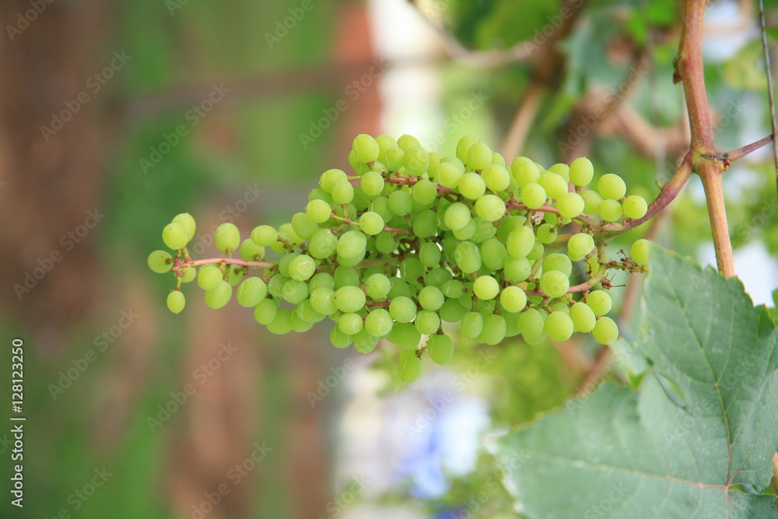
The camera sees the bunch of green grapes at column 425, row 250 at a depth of 25.7 centimetres.
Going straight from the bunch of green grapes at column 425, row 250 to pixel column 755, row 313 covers 11.0 centimetres.
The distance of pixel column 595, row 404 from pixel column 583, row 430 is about 0.9 centimetres.
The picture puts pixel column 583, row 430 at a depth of 23.6 centimetres.
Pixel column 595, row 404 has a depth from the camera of 23.9 centimetres.
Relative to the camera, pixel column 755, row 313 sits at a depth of 24.8 centimetres.
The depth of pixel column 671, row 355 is 24.4 centimetres.
